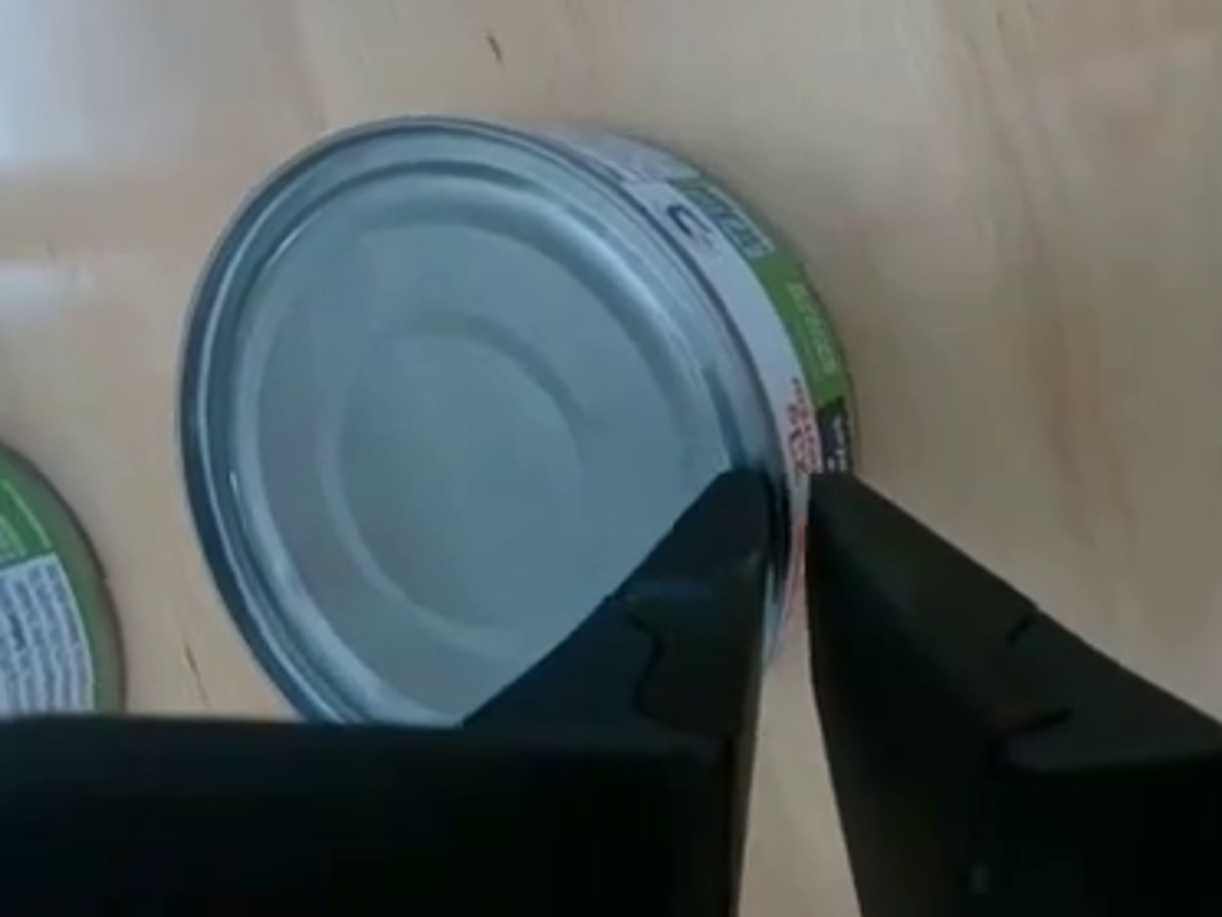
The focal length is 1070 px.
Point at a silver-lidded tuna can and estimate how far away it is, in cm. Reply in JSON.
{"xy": [510, 340], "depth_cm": 11.4}
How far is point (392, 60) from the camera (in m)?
0.152
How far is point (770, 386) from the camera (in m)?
0.107
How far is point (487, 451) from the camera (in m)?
0.119
